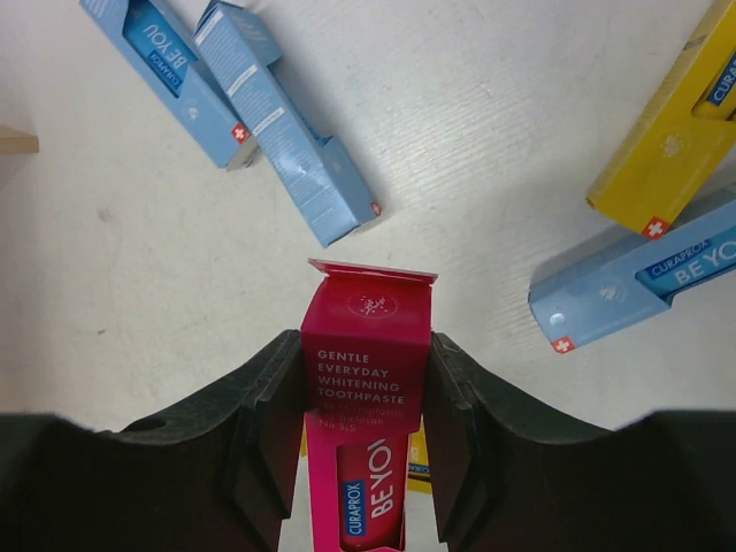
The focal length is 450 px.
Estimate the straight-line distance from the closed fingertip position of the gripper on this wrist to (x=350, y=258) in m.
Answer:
0.181

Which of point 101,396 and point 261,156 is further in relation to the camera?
point 101,396

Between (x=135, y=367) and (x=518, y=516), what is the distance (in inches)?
18.79

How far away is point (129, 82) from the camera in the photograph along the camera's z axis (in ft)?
1.170

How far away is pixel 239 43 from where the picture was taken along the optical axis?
0.880 feet

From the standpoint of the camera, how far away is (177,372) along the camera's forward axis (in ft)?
1.427

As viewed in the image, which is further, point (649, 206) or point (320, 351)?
point (649, 206)

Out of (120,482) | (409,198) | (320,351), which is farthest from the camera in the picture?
(409,198)

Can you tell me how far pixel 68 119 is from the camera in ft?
1.291

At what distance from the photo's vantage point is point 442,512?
0.337ft

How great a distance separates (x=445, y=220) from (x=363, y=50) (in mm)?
118

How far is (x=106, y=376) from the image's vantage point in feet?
1.577

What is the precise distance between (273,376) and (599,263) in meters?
0.204

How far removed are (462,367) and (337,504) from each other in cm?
7.9

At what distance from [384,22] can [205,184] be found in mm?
182

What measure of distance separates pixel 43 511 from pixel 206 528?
0.110 ft

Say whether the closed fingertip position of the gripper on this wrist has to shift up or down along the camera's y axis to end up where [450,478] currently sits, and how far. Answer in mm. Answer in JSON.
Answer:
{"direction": "down", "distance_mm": 23}

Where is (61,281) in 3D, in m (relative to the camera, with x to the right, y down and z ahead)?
(-0.313, 0.007, 0.462)

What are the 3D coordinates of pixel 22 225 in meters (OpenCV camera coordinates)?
(-0.353, -0.050, 0.460)

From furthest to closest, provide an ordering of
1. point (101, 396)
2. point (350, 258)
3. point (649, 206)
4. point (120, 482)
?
point (101, 396), point (350, 258), point (649, 206), point (120, 482)

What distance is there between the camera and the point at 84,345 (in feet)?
1.573

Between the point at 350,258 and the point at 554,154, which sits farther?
the point at 350,258

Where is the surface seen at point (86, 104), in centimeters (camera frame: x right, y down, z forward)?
(-23.7, -14.5, 38.0)

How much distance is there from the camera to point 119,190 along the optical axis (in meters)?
0.395

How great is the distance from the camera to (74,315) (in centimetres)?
47.1

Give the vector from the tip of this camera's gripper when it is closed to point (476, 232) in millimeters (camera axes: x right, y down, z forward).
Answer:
(74, -45, 139)

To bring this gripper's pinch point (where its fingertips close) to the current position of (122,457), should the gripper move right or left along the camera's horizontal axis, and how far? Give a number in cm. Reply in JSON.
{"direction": "left", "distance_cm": 2.0}
